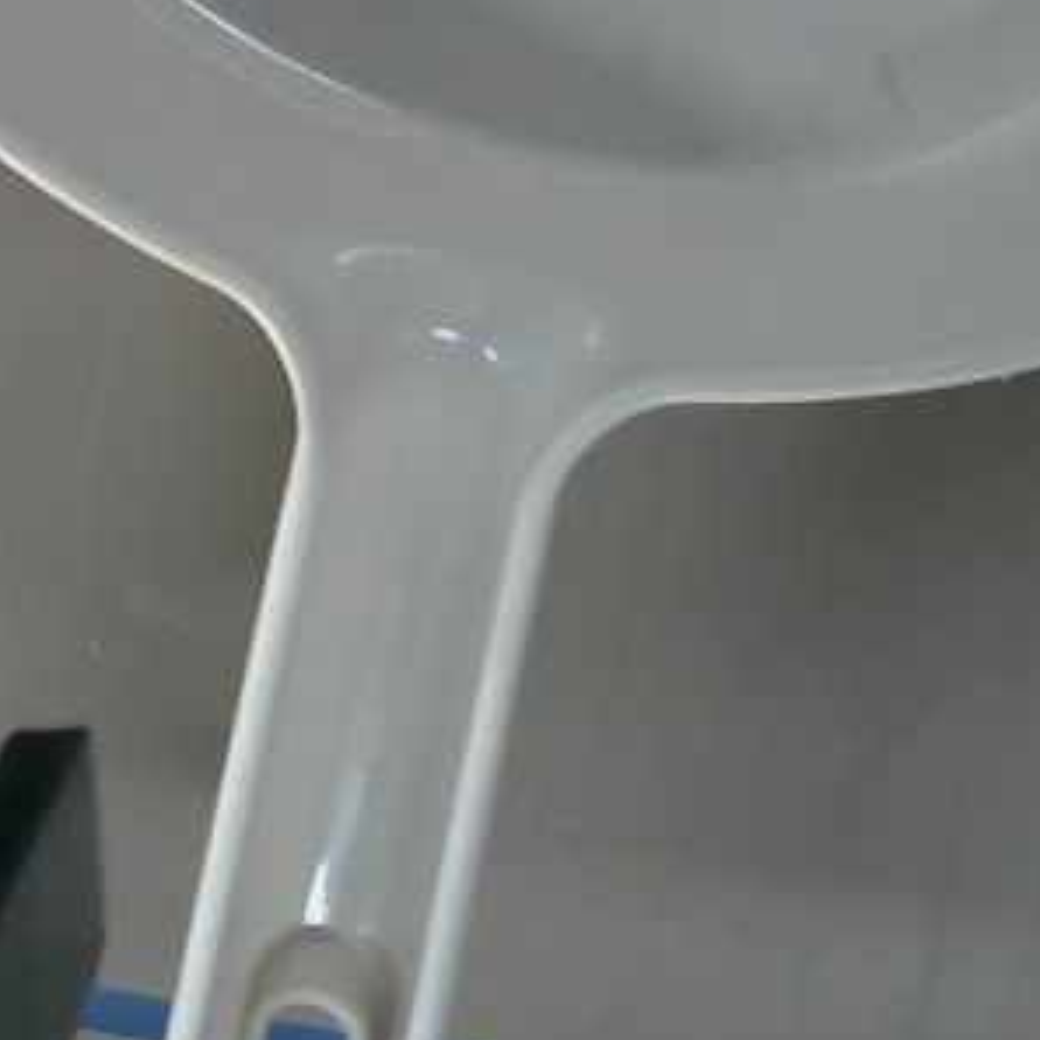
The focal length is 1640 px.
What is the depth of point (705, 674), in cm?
26.2
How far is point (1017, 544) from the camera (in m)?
0.251
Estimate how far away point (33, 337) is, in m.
0.257
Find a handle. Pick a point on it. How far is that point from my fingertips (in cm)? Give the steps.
Where the fingertips would meet: at (587, 780), depth: about 15.9 cm
Handle: at (446, 390), depth: about 21.4 cm
Ahead = object depth - fingertip depth = 21.4 - 15.9 = 5.5 cm
Right of the fingertips: about -1.4 cm
Down from the fingertips: about -3.8 cm
Straight-line distance = sqrt(ahead^2 + right^2 + down^2) = sqrt(5.5^2 + (-1.4)^2 + (-3.8)^2) = 6.8 cm
